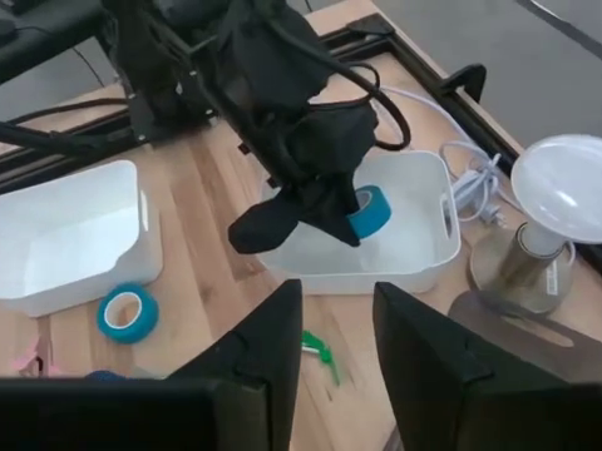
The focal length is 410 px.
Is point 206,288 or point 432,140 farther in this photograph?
point 432,140

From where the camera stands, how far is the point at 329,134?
0.311 meters

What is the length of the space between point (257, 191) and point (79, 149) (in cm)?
28.3

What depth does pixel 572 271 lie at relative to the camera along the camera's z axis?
0.426 meters

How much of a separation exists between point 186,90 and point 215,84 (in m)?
0.321

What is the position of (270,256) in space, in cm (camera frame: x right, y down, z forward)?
(-3.4, 3.5, 45.8)

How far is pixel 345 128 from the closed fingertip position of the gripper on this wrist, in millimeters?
223

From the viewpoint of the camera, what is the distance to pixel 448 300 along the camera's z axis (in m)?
0.432

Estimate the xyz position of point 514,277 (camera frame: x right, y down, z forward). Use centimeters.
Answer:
(21.1, 5.1, 39.9)

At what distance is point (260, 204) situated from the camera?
0.350 meters

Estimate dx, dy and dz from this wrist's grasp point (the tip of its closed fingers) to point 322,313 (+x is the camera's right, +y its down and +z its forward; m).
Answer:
(0.013, 0.077, 0.333)

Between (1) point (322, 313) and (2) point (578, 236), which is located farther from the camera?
(1) point (322, 313)

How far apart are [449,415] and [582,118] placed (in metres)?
2.089

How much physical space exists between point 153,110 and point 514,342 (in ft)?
1.845

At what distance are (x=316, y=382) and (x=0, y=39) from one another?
834 mm

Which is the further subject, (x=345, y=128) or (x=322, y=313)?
(x=322, y=313)

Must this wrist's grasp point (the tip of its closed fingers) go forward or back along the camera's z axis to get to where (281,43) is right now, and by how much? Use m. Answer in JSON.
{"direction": "forward", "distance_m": 0.157}

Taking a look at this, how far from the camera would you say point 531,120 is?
1.754 metres

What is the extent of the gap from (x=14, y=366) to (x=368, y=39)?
68.0 cm

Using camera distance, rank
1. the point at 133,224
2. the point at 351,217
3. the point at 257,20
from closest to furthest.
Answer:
the point at 257,20 → the point at 351,217 → the point at 133,224

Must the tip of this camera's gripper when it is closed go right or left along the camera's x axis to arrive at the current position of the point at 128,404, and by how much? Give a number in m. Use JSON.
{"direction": "left", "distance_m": 0.026}

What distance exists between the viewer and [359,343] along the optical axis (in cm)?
41.9

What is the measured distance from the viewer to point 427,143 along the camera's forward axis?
55.3 cm

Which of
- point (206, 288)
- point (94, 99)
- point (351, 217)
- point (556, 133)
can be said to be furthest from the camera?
point (556, 133)

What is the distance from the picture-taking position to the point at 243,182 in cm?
56.3

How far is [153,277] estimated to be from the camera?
1.610 ft

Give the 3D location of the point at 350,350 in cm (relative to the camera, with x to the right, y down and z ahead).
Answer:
(5.1, 12.8, 41.7)
